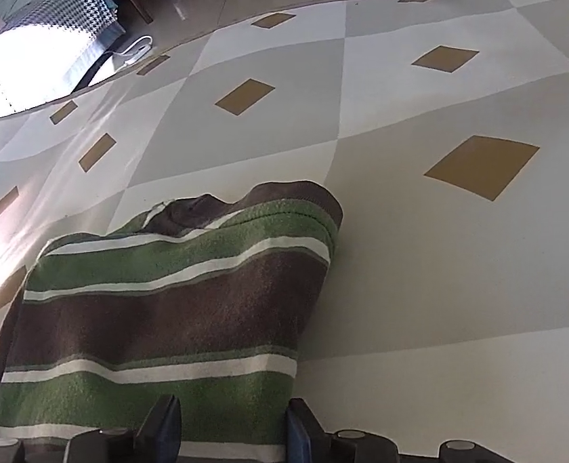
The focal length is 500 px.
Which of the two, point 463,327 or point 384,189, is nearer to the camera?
point 463,327

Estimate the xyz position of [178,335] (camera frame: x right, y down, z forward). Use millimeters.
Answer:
(-39, 38, 183)

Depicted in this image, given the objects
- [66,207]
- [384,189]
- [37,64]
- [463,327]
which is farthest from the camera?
[37,64]

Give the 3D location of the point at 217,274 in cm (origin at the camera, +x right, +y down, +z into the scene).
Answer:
(-2.6, 1.7, 19.4)

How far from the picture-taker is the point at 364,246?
0.211 metres

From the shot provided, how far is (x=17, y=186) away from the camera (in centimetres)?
57.0

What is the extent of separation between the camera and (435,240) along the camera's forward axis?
197 millimetres

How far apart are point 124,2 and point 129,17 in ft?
0.255

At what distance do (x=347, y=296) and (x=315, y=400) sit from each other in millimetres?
45

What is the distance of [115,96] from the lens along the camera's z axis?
1.984 feet

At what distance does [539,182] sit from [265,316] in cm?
12.9

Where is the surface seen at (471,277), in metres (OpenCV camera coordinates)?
(0.069, 0.016, 0.178)

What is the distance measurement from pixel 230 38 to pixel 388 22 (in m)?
0.188

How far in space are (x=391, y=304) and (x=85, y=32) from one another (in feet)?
6.070

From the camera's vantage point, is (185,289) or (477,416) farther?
(185,289)

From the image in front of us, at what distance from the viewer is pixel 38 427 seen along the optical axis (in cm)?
17.0

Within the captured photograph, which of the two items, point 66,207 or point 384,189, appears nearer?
point 384,189

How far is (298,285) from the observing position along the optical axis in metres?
0.179

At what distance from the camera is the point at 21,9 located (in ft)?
5.206

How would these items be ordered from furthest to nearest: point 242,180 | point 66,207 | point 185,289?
point 66,207, point 242,180, point 185,289

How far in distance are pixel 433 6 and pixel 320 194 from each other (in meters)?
0.375

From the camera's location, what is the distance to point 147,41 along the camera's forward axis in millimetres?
1752

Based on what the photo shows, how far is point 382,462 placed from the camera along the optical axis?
8.2cm
